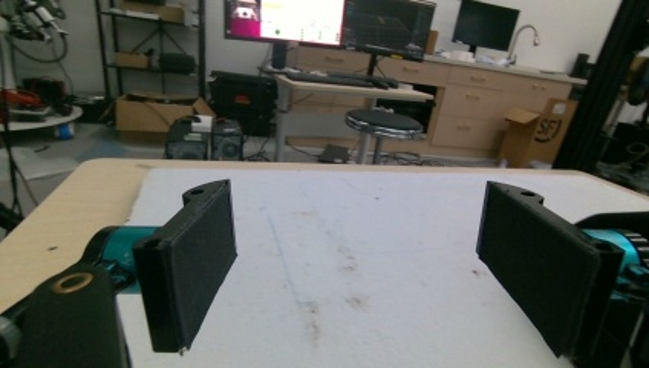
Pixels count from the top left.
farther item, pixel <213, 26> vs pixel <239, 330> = Pixel <213, 26>
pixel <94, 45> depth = 2.64m
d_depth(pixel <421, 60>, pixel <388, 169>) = 1.43m
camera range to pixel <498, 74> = 2.98m
